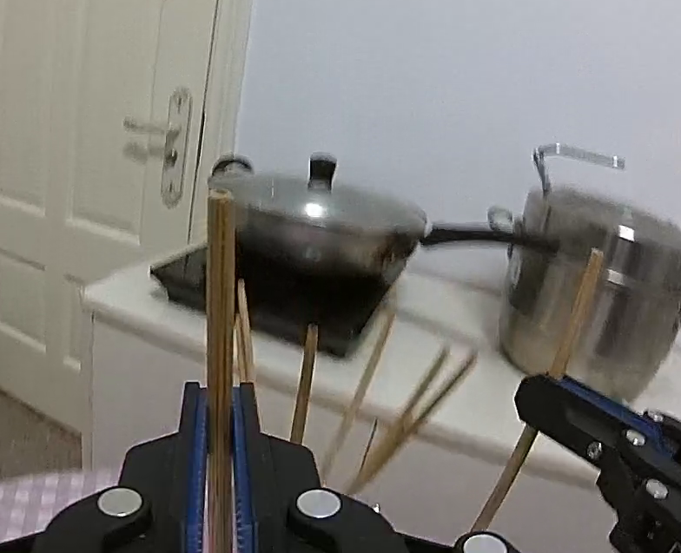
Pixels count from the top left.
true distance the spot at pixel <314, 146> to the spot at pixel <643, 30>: 674mm
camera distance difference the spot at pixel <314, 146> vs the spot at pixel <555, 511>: 480mm
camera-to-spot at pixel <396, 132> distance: 954mm
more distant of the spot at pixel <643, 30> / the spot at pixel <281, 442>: the spot at pixel <643, 30>
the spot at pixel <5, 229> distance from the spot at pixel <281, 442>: 1522mm
